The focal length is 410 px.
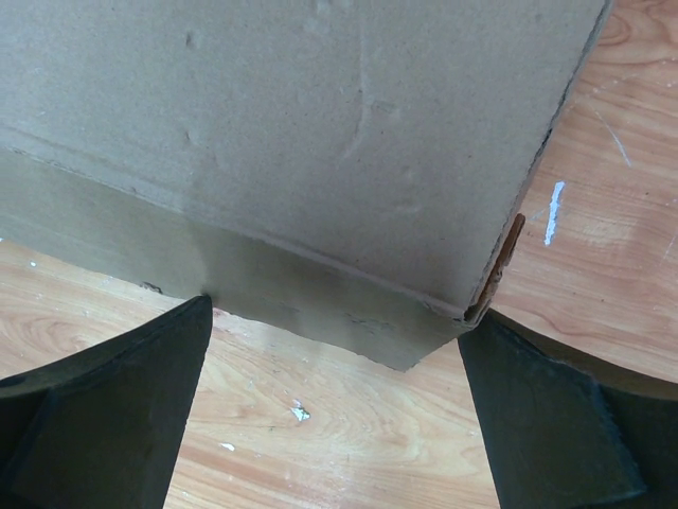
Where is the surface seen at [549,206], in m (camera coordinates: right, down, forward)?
(0.086, -0.018, 0.166)

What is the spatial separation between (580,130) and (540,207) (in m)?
0.032

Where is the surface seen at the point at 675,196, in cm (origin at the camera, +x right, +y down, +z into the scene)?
(13.4, -2.2, 16.1)

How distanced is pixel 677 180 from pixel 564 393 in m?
0.132

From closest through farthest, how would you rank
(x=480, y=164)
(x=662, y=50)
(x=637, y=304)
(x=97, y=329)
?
1. (x=480, y=164)
2. (x=662, y=50)
3. (x=637, y=304)
4. (x=97, y=329)

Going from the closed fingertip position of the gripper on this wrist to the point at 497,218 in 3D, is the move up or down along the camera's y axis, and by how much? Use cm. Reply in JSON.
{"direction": "up", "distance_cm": 2.6}

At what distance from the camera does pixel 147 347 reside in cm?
10.1

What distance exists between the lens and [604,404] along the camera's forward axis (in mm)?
67

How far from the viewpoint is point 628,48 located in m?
0.150

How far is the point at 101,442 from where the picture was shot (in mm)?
82

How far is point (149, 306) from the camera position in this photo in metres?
0.192

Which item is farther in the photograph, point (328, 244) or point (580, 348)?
point (580, 348)

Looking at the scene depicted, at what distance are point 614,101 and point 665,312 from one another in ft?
0.298

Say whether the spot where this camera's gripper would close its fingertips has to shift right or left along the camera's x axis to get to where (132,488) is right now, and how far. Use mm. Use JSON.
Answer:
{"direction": "left", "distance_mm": 41}

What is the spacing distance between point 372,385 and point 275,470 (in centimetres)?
7.0

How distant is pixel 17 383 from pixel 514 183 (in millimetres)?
103

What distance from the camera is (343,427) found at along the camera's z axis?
0.654 feet

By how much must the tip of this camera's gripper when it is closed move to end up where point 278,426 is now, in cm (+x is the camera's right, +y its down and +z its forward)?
(-2.2, 6.7, 5.3)

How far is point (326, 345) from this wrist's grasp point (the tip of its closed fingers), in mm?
46

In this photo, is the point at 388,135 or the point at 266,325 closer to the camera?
the point at 388,135

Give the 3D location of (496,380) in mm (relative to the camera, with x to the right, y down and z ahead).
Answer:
(44, 35, 113)

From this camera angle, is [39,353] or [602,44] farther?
[39,353]

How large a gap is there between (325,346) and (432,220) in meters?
0.116

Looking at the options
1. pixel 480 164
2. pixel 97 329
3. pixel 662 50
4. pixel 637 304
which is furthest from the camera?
pixel 97 329

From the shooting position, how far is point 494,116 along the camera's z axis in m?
0.085

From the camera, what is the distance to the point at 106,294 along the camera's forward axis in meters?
0.192

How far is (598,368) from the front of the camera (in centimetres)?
8.3
